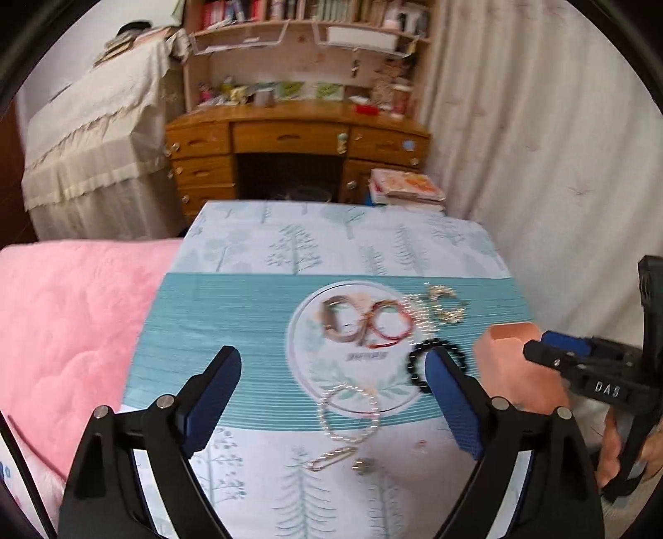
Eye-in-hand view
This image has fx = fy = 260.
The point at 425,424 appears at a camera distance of 25.8 centimeters.
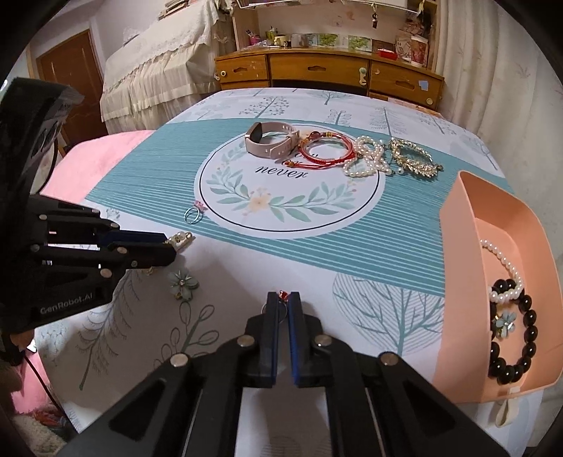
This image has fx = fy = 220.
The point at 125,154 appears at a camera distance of 59.0 centimeters.
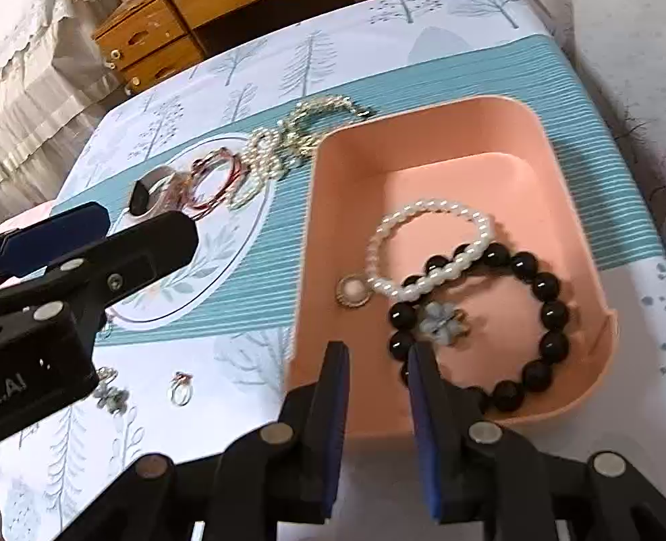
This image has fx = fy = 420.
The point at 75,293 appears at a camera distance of 8.9 centimeters.
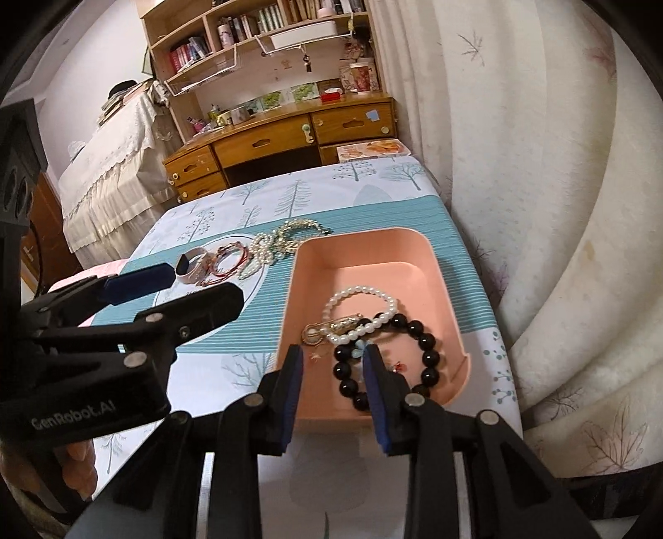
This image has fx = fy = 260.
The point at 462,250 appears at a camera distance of 26.2 centimeters.
